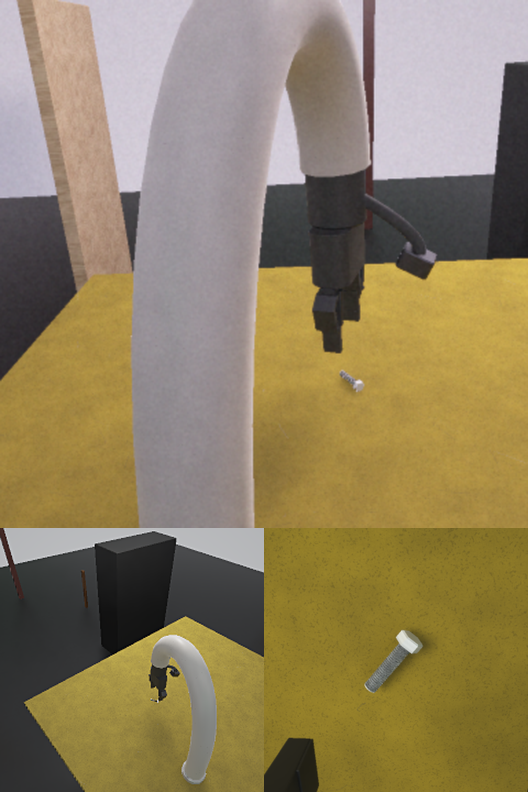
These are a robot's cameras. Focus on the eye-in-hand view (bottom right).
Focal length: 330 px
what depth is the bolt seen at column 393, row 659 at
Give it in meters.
0.175

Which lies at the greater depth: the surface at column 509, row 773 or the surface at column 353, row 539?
surface at column 509, row 773

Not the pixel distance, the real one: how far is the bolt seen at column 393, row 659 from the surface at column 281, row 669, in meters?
0.067

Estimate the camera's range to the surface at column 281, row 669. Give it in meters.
0.191

